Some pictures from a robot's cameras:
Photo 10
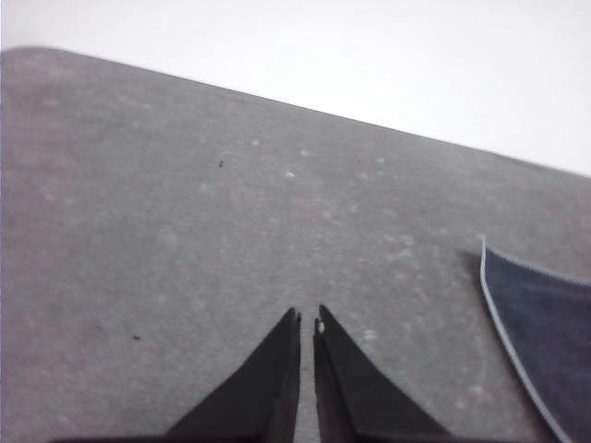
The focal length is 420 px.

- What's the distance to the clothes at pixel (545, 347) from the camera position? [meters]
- 0.335 m.
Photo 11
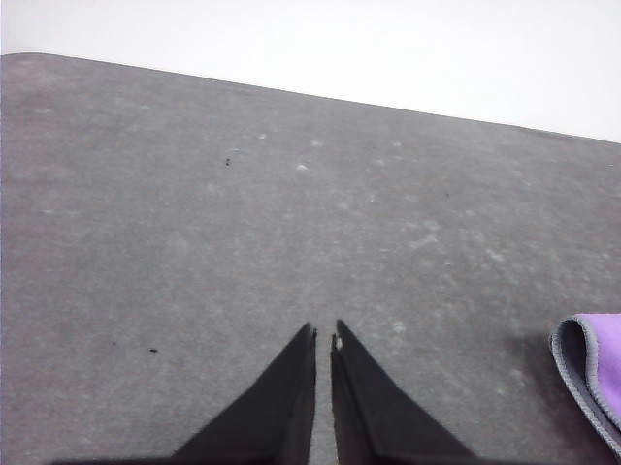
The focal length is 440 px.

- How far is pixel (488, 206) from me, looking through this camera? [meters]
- 0.478 m.
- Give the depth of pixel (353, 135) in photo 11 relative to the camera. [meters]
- 0.593 m.
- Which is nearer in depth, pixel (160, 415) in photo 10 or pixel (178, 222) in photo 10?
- Pixel (160, 415) in photo 10.
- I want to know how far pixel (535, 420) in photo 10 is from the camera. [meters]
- 0.270 m.
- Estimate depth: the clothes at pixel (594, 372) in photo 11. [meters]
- 0.257 m.
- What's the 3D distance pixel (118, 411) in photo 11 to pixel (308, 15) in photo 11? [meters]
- 0.589 m.
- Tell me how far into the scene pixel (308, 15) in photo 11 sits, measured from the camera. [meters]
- 0.641 m.
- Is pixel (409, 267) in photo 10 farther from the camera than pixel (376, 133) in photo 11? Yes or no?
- No.
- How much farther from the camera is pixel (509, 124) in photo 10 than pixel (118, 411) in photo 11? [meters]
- 0.509 m.
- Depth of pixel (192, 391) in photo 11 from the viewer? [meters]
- 0.233 m.
